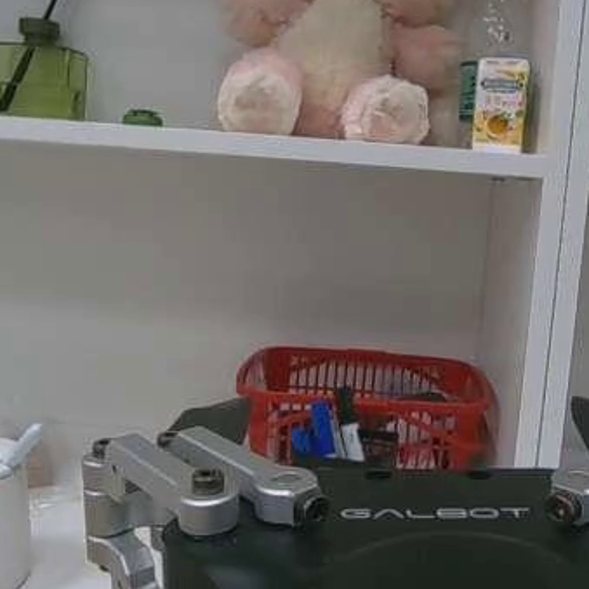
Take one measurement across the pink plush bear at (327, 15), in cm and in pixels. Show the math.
Physical span ≈ 20.8 cm
Edge pixels: (228, 8), (436, 23)
Apparent span = sqrt((436 - 228)^2 + (23 - 8)^2) = 209 px
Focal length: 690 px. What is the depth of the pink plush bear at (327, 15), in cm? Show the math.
Distance from the camera = focal length * physical span / apparent span = 690 * 20.8 / 209 = 68.7 cm
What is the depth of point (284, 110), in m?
0.572
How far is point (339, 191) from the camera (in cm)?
78.0
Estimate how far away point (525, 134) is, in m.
0.607
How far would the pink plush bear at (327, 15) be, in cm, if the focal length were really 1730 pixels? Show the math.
Distance from the camera = focal length * physical span / apparent span = 1730 * 20.8 / 209 = 172.2 cm
